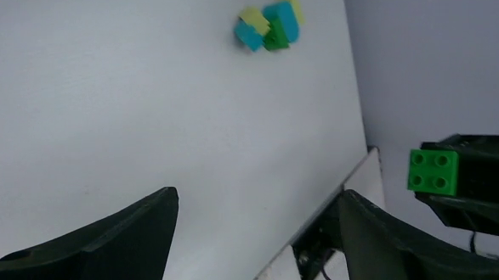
Question: To focus on the green brick at x=433, y=168 instead of the yellow-green brick at x=252, y=15, should a photographer set the lens nearer or farther?
Answer: nearer

Question: If tape were laid horizontally from the left edge of the picture, which would it reach only using more tape, the yellow-green brick at x=252, y=15 or the green brick at x=433, y=168?
Answer: the green brick

Question: Using a depth slice that isolates whichever of the yellow-green brick at x=252, y=15 and the green brick at x=433, y=168 is nearer, would the slice contain the green brick at x=433, y=168?
Answer: yes

Question: Would choosing the green brick at x=433, y=168 be an error if the request was for whichever of the green brick at x=433, y=168 and the yellow-green brick at x=252, y=15 is further right in the image?
Answer: no

